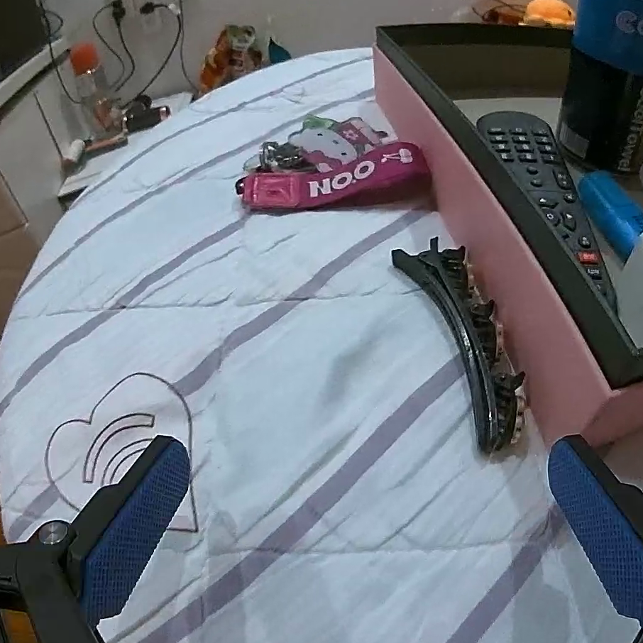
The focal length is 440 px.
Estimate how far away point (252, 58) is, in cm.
92.5
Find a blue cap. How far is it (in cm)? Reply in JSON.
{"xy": [625, 28], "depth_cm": 15.7}
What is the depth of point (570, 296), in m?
0.115
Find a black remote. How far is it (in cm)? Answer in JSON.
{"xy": [523, 140], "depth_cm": 22.0}
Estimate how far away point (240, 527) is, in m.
0.122
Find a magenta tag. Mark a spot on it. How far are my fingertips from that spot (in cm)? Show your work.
Where the fingertips would meet: pixel (363, 427), depth: about 13.1 cm
Magenta tag: pixel (397, 162), depth: about 21.5 cm
Forward = object depth - fingertip depth = 21.5 - 13.1 = 8.4 cm
Right of the fingertips: about 1.7 cm
Down from the fingertips: about -11.2 cm
Straight-line distance = sqrt(forward^2 + right^2 + down^2) = sqrt(8.4^2 + 1.7^2 + (-11.2)^2) = 14.1 cm
